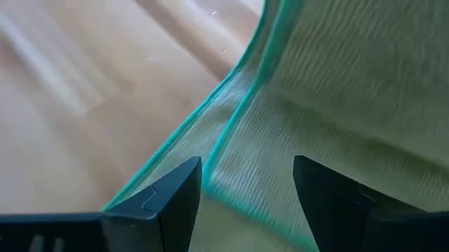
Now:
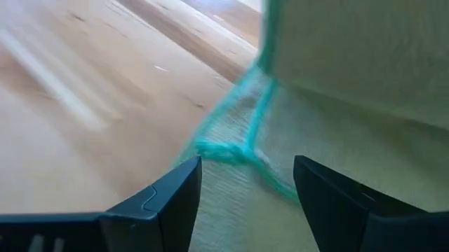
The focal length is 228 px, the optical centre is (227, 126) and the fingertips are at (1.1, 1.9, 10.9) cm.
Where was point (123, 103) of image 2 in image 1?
[108, 89]
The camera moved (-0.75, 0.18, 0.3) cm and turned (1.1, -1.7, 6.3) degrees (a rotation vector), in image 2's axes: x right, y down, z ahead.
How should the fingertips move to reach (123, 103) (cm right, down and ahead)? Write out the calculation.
Match in image 1: (108, 89)
Lens distortion: small
Corrected for the turn = (108, 89) rotated by (-1.1, 1.7, -6.3) degrees = (114, 107)
Parallax in x = 114 − 123 = -9 px, too small to triangulate
Estimated depth ≈ 14.0 cm
Right of the camera = (x − centre x) × depth ÷ focal length = (123 − 227) × 14.0 ÷ 228 = -6.4 cm
Down from the camera = (y − centre y) × depth ÷ focal length = (103 − 126) × 14.0 ÷ 228 = -1.4 cm
Offset = (right, down, depth) − fingertips = (-6.4, -1.4, 14.0) − (1.1, 1.9, 10.9) = (-7.5, -3.3, 3.1) cm
Between the fingers? no
